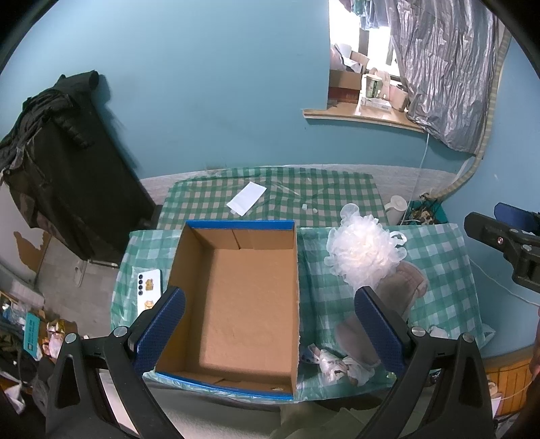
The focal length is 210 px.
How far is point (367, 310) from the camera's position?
9.2 cm

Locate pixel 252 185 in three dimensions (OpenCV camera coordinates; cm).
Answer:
(-8.2, -21.5, 104.6)

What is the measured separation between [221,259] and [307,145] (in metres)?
0.726

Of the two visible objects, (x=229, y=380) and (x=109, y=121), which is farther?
(x=109, y=121)

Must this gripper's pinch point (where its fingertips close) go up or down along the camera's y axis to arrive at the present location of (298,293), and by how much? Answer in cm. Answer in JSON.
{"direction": "down", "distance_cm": 6.8}

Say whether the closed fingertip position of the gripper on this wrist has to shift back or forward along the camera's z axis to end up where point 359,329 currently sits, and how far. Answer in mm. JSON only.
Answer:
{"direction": "forward", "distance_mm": 168}

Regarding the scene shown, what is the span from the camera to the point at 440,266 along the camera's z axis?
1.301ft

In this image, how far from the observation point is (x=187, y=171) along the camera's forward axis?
1.089 meters

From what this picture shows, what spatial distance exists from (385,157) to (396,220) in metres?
0.398

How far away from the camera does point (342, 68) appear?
69.1cm

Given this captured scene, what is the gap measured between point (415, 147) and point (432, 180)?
360 millimetres

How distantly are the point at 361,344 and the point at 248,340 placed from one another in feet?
0.695

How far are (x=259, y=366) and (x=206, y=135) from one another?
94.4 cm

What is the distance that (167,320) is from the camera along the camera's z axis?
0.086m

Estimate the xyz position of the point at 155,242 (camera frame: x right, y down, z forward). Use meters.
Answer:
(-0.309, 0.043, 0.506)

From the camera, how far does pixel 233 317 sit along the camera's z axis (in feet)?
1.282

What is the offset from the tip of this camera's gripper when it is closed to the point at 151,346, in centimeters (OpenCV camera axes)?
(-5.1, 1.7, -6.2)

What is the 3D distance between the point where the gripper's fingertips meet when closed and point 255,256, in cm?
33.9

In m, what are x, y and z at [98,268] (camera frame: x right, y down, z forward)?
(-1.392, 0.335, 1.240)

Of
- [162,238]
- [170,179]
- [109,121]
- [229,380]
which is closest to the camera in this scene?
[229,380]

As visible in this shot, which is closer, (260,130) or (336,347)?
(336,347)

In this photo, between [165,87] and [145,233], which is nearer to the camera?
[145,233]

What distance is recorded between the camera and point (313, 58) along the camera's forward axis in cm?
56.7

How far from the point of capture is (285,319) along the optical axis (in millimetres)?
383

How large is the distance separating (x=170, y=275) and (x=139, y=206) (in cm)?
104.8

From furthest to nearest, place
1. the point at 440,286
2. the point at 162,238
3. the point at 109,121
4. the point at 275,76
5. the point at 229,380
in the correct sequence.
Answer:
the point at 109,121 → the point at 275,76 → the point at 162,238 → the point at 440,286 → the point at 229,380

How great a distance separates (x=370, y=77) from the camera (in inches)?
29.37
